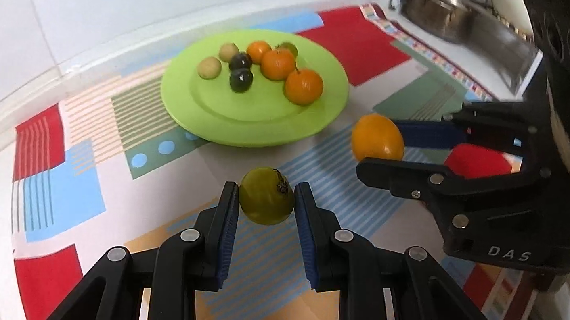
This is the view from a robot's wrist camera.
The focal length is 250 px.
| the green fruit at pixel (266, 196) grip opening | 26 millimetres |
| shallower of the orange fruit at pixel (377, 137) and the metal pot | the orange fruit |
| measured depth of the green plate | 239 millimetres |
